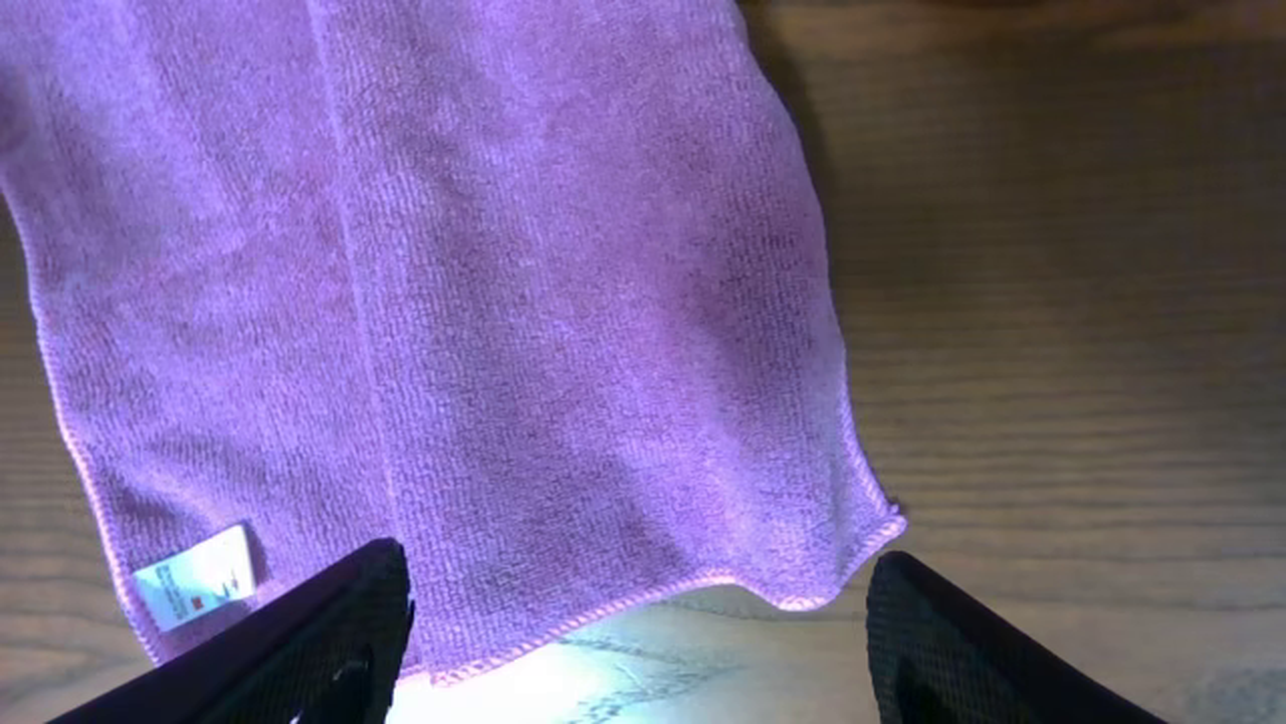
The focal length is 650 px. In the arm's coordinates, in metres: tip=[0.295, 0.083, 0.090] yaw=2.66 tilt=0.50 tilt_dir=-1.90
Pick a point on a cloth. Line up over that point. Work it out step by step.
Cloth: at (422, 228)
Where the gripper would land: (665, 502)
Offset right in the picture ~ -0.068 m
Offset up in the picture ~ 0.078 m
Picture right, in the arm's axes = (cos(yaw), sin(yaw)) = (cos(2.66), sin(2.66)) = (-0.886, 0.463)
Picture up, in the arm's axes = (-sin(yaw), cos(yaw)) = (-0.463, -0.886)
Move = offset right * picture right + offset up * picture up = -0.068 * (-0.886, 0.463) + 0.078 * (-0.463, -0.886) = (0.024, -0.101) m
New position = tip + move = (0.295, 0.083) + (0.024, -0.101) = (0.319, -0.018) m
Length of the move = sqrt(0.024**2 + (-0.101)**2) = 0.104 m
Lined up already (within 0.02 m)? 0.104 >= 0.02, so no
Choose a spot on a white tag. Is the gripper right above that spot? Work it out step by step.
White tag: at (203, 580)
Where the gripper would land: (665, 502)
Offset right in the picture ~ -0.143 m
Offset up in the picture ~ -0.026 m
Picture right, in the arm's axes = (cos(yaw), sin(yaw)) = (cos(2.66), sin(2.66)) = (-0.886, 0.463)
Picture up, in the arm's axes = (-sin(yaw), cos(yaw)) = (-0.463, -0.886)
Move = offset right * picture right + offset up * picture up = -0.143 * (-0.886, 0.463) + (-0.026) * (-0.463, -0.886) = (0.139, -0.043) m
New position = tip + move = (0.295, 0.083) + (0.139, -0.043) = (0.434, 0.040) m
Length of the move = sqrt(0.139**2 + (-0.043)**2) = 0.145 m
Lined up (within 0.02 m)? 0.145 >= 0.02, so no
